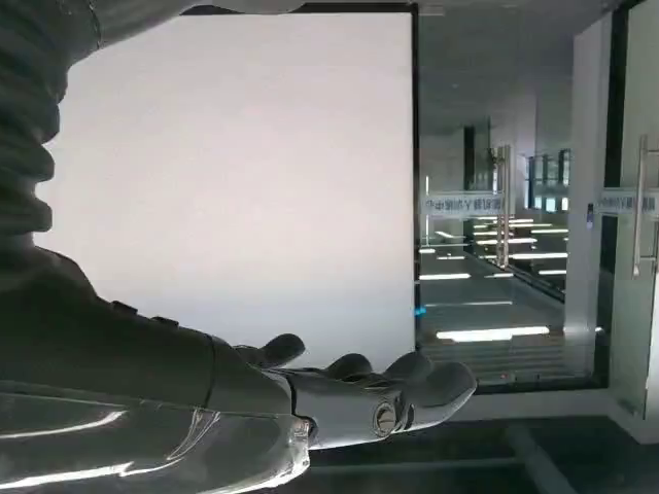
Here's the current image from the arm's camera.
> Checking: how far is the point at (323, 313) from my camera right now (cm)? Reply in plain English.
Along the camera's viewing axis, the point at (323, 313) is 286.5 cm out.
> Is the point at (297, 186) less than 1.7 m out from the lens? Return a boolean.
False
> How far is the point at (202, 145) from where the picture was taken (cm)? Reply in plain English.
The point at (202, 145) is at a depth of 282.4 cm.
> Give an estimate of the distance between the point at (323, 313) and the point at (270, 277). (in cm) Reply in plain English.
Going straight from the point at (323, 313) to the point at (270, 277) covers 41.2 cm.
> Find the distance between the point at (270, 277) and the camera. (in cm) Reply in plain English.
The camera sees the point at (270, 277) at a depth of 287.0 cm.
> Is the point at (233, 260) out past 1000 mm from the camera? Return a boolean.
True
